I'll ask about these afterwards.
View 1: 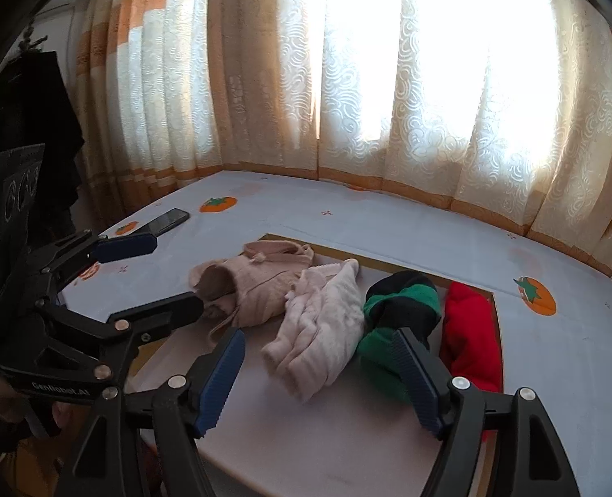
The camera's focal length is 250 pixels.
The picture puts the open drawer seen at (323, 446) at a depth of 0.148 meters.
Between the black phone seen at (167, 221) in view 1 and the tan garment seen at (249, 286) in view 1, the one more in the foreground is the tan garment.
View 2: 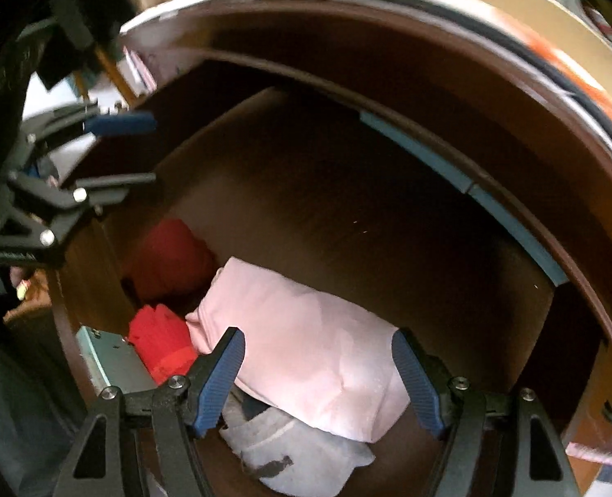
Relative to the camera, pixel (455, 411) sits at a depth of 0.056 meters.
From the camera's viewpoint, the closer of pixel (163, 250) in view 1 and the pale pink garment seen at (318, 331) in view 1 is the pale pink garment seen at (318, 331) in view 1.
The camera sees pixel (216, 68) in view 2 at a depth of 0.205 meters.
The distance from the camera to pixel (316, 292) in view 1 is 0.215 meters.
